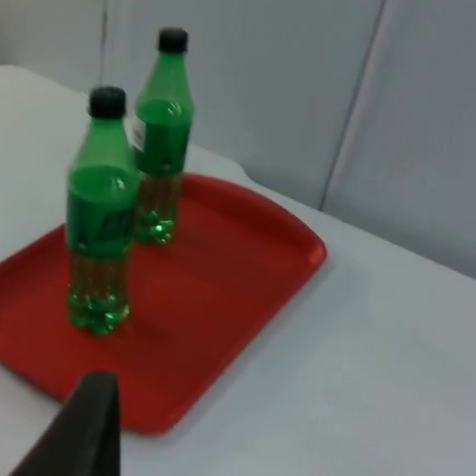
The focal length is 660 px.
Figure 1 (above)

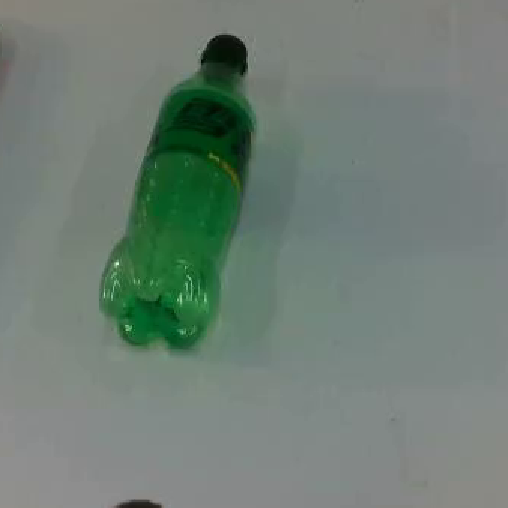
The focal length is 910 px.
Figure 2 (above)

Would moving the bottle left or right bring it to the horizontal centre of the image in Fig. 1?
right
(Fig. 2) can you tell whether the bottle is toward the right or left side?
left
